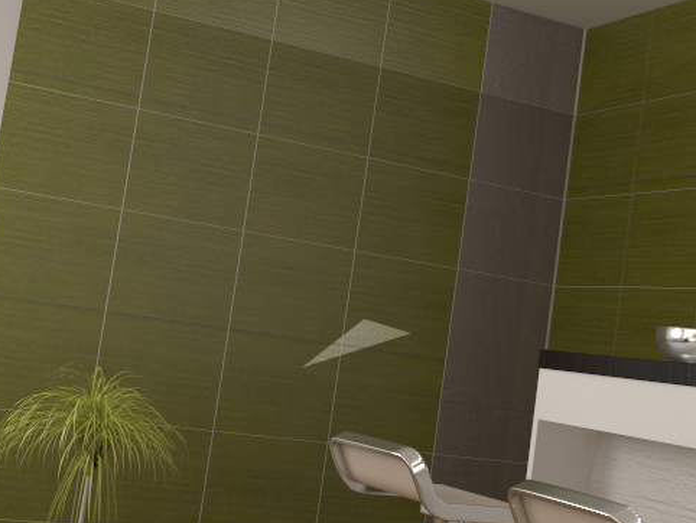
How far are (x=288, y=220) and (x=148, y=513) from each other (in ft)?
4.38

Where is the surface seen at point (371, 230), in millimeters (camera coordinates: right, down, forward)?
(106, -138, 5649)

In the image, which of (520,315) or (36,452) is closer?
(36,452)

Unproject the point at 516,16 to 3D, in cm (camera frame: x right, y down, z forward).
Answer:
(79, -115, 597)

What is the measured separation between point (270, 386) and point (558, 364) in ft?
7.00

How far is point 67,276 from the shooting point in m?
5.10

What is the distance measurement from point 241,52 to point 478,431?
2012mm

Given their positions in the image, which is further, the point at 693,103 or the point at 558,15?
the point at 558,15

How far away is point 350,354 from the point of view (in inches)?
221

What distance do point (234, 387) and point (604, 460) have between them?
2.13m

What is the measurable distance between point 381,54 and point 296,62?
0.41 metres

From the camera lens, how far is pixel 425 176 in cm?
576

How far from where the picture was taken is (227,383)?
17.6ft

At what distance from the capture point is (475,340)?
19.2 feet

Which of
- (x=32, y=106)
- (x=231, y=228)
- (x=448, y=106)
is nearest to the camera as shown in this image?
(x=32, y=106)

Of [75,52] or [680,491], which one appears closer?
[680,491]

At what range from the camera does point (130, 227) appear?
205 inches

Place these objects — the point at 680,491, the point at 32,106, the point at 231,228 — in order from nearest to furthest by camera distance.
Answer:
the point at 680,491, the point at 32,106, the point at 231,228

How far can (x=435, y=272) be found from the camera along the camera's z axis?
5779 millimetres

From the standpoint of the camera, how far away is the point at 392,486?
3.08m

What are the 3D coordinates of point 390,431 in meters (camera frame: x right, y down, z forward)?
(0.19, 0.75, 5.68)

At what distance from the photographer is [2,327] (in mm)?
5000

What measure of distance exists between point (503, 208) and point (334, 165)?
2.87 ft
